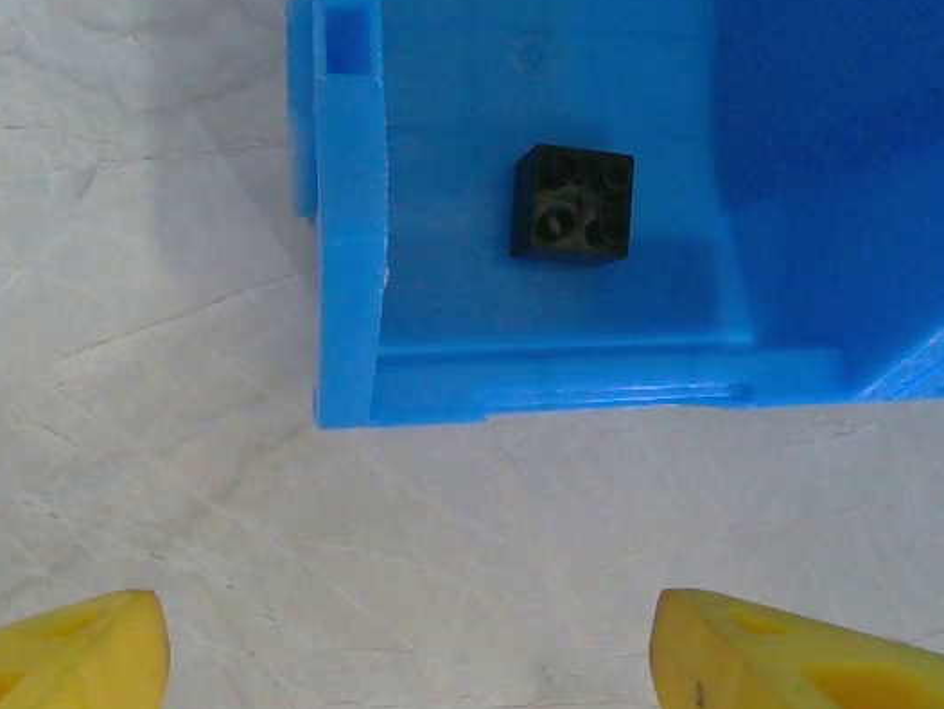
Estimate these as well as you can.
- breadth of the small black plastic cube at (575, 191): 34 millimetres
